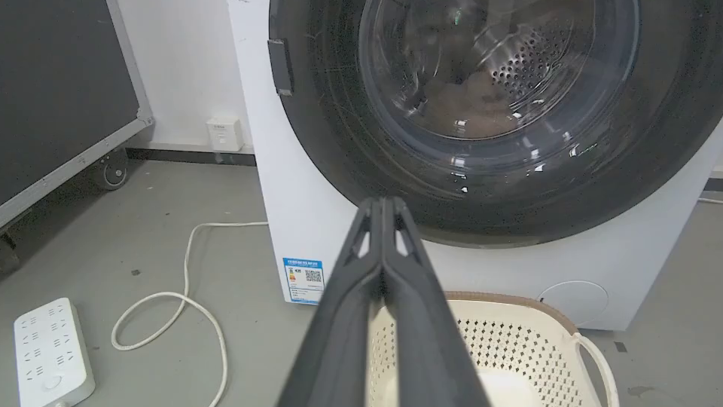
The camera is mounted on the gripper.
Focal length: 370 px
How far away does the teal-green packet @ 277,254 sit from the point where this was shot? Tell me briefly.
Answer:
This image doesn't seem to have a teal-green packet in it.
